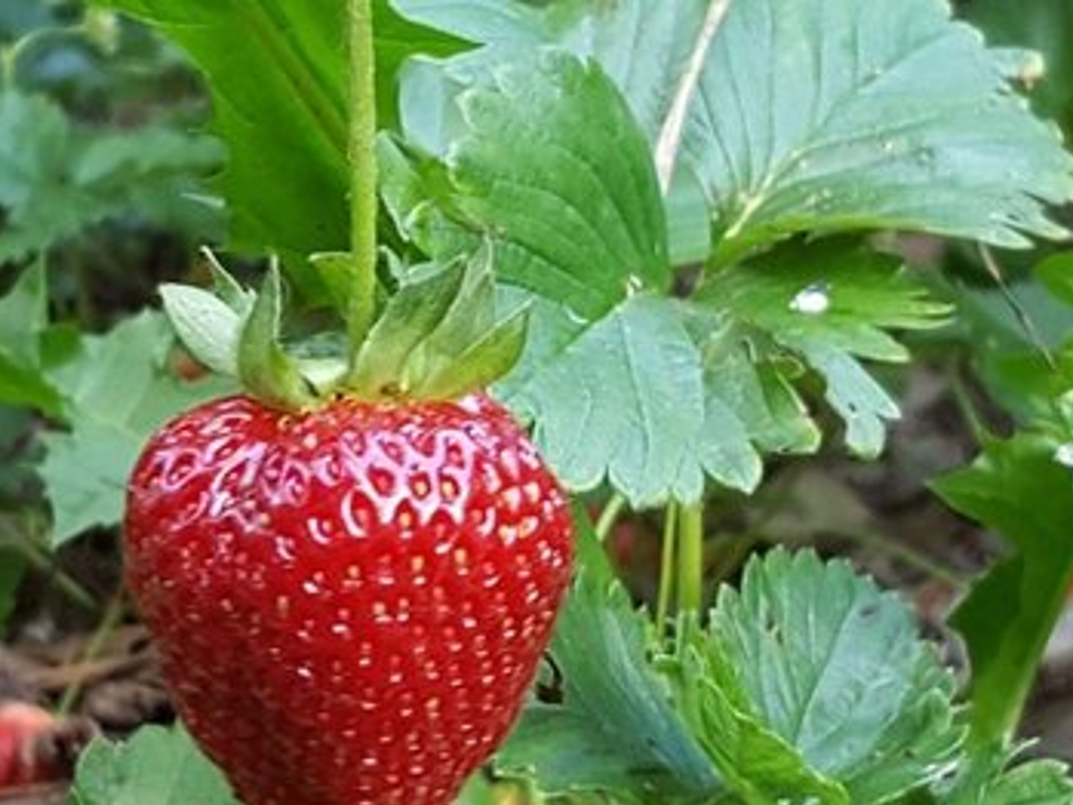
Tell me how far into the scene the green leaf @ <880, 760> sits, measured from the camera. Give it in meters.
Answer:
Close to 0.363 meters.
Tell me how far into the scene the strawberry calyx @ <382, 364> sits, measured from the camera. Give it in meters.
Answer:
Close to 0.323 meters.
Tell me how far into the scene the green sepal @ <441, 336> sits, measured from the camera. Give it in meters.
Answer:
Close to 0.323 meters.
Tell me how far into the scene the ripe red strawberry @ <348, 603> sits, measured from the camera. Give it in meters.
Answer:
Close to 0.317 meters.
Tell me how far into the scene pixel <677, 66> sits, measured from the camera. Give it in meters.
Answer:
Close to 0.408 meters.
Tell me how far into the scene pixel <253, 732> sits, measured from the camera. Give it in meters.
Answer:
Close to 0.325 meters.
